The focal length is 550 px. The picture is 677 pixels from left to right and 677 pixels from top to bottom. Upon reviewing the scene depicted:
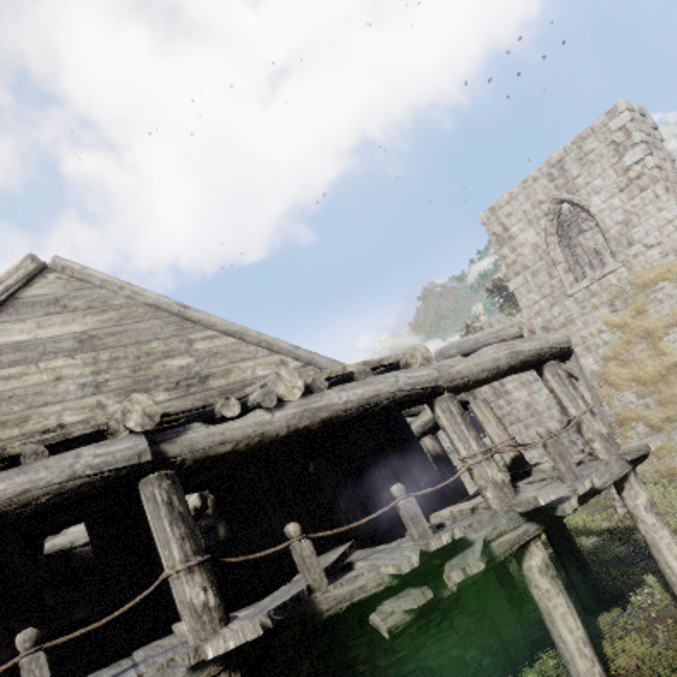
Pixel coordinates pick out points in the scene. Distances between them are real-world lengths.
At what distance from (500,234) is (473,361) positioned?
13742mm

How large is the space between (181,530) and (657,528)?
7029 millimetres

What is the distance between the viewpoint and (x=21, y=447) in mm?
5848

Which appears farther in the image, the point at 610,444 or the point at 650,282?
the point at 650,282

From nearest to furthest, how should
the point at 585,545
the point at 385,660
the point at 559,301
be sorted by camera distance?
the point at 385,660 < the point at 585,545 < the point at 559,301

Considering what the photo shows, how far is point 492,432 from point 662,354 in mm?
9144

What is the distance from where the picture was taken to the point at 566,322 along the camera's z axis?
19.0m

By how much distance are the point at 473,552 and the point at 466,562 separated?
294 millimetres

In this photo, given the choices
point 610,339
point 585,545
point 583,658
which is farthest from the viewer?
point 610,339

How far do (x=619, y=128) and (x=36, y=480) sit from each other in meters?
18.2

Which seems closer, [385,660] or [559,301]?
[385,660]

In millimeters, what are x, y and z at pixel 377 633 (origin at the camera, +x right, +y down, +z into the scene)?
(598, 4547, 7969)

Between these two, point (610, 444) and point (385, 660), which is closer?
point (385, 660)

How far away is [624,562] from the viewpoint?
11.9 metres

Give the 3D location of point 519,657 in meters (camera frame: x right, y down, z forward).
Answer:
(3.02, 5.32, 8.41)

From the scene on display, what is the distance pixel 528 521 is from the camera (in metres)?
7.12

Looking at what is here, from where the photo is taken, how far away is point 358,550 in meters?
7.72

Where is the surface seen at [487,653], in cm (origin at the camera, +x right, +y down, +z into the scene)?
(245, 520, 835)

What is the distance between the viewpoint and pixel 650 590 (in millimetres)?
9496

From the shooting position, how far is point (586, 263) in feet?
78.4

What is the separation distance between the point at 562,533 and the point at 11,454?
9152mm

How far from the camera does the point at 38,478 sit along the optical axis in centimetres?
553

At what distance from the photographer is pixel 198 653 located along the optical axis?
4935 mm
